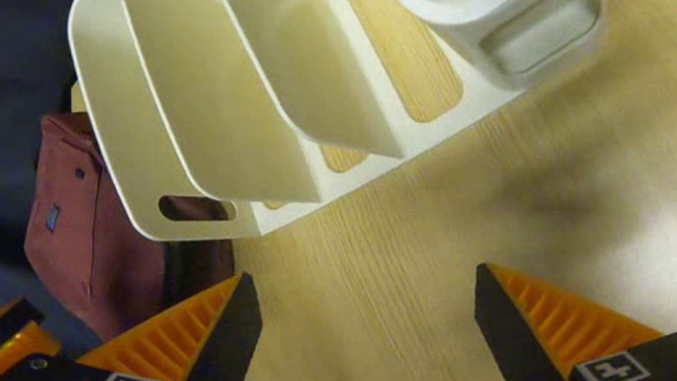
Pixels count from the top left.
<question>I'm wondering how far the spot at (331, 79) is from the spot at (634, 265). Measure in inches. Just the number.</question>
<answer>9.8</answer>
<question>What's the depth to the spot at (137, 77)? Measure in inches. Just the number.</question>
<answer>14.1</answer>
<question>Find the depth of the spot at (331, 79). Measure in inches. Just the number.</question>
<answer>11.0</answer>
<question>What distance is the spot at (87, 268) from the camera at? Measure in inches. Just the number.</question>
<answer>17.2</answer>
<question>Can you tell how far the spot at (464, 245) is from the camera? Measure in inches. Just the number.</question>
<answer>11.6</answer>
